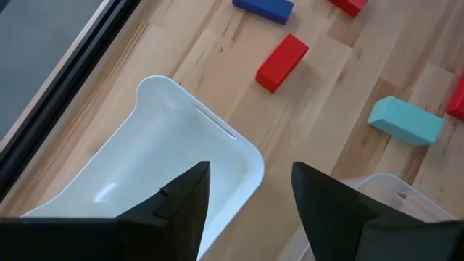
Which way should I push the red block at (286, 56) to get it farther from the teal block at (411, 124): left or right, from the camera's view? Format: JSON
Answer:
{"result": "left"}
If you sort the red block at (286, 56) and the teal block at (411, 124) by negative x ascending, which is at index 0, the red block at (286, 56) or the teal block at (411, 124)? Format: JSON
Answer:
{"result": "the teal block"}
